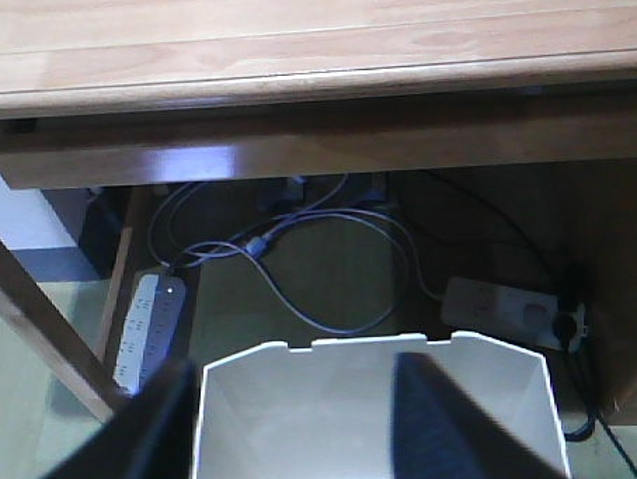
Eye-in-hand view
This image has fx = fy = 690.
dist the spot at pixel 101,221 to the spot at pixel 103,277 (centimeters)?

11.6

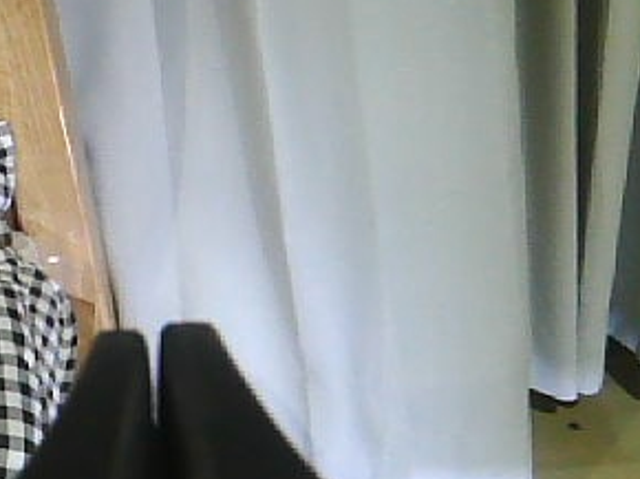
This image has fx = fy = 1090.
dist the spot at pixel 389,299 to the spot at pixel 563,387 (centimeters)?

37.2

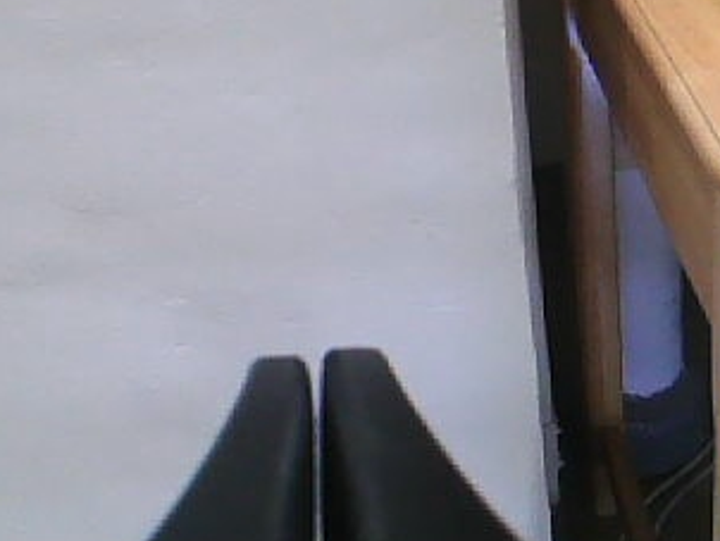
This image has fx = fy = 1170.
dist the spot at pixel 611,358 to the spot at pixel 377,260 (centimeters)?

42.0

